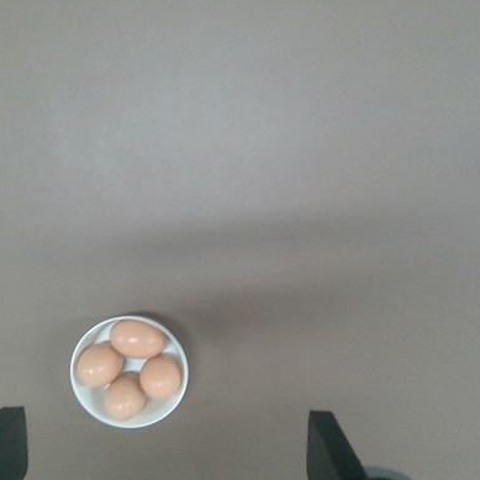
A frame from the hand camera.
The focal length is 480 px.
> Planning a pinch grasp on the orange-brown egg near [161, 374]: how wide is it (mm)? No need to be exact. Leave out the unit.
42
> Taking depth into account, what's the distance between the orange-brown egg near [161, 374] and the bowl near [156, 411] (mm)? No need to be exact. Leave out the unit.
42
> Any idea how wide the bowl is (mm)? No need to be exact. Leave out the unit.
119
